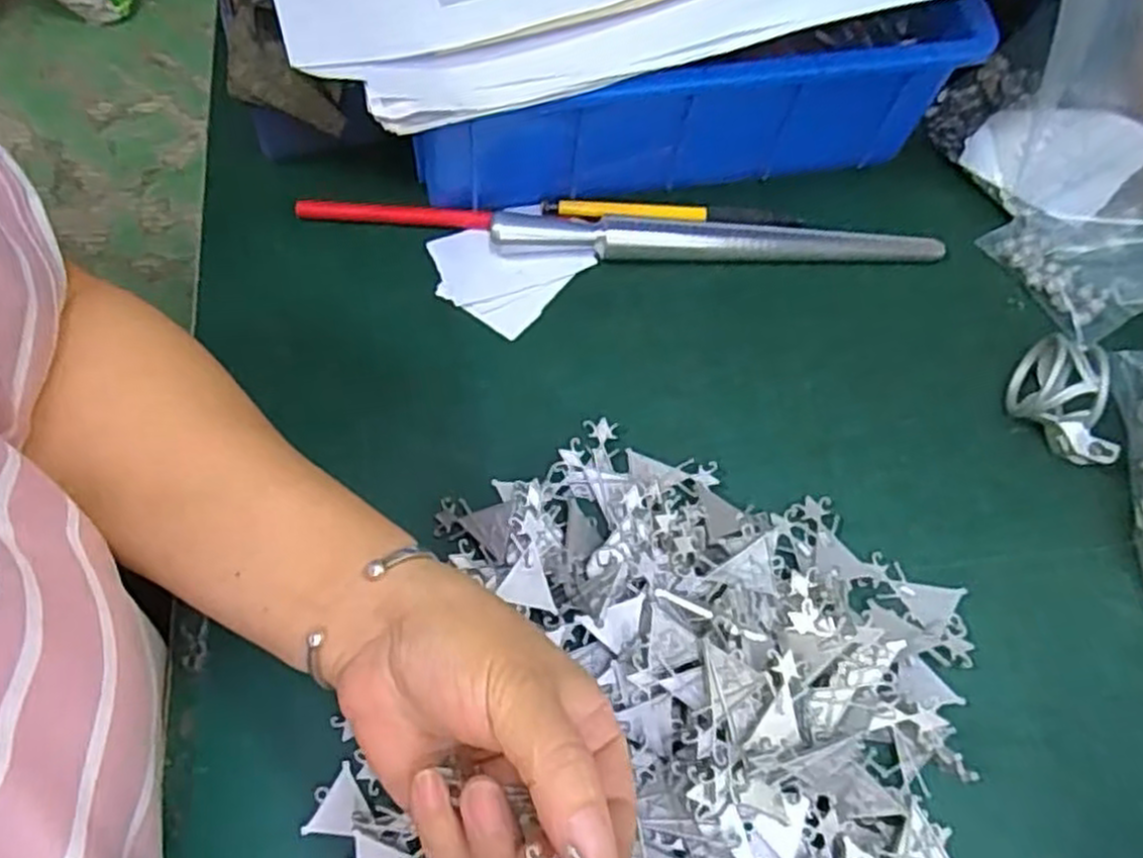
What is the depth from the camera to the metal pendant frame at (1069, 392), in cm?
36.2
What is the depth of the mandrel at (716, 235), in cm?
41.7
